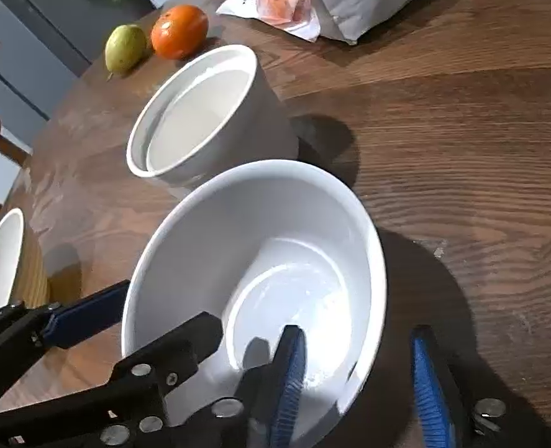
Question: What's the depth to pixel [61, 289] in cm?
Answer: Around 30.0 centimeters.

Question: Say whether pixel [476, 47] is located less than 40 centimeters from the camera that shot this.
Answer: Yep.

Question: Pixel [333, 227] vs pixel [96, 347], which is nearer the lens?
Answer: Pixel [333, 227].

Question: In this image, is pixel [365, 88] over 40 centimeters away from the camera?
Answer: Nope.

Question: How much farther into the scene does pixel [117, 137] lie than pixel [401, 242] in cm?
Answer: Around 20.9 centimeters.

